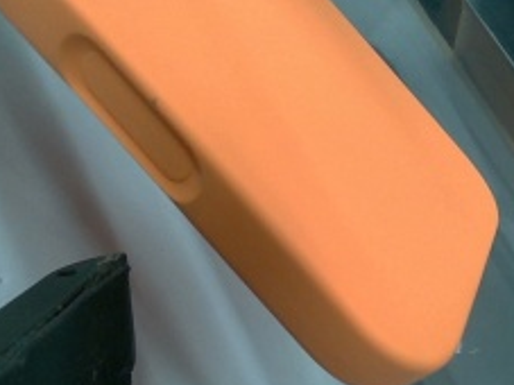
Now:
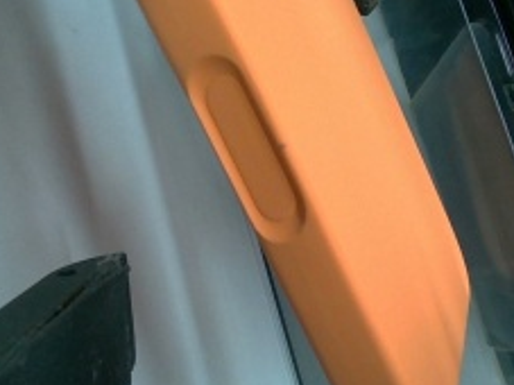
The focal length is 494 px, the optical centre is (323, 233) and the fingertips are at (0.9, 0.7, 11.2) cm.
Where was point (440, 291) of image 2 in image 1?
[439, 217]
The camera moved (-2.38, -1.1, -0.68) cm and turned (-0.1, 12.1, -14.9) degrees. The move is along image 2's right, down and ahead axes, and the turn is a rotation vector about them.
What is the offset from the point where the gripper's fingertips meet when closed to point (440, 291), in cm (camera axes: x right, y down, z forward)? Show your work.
In image 1: (439, 217)
Lens distortion: small
Without the rotation = (439, 217) rotated by (0.1, -12.1, 14.9) degrees = (334, 233)
Parallax in x = 334 - 440 = -106 px
Pixels from centre = 334 - 323 = 11 px
Depth = (focal length * move right - pixels from centre * move ahead) / parallax = (494 * (-2.38) - 11 * (-0.68)) / (-106) = (-1175.72 - (-7.48)) / (-106) = -1168.24 / (-106) = 11.0 cm
Right of the camera = (x - centre x) * depth / focal length = (440 - 323) * 11.0 / 494 = 2.6 cm
Down from the camera = (y - centre y) * depth / focal length = (291 - 233) * 11.0 / 494 = 1.3 cm
Offset = (right, down, depth) - fingertips = (2.6, 1.3, 11.0) - (0.9, 0.7, 11.2) = (1.7, 0.6, -0.2) cm
If I closed now, would that point be between the fingertips? yes
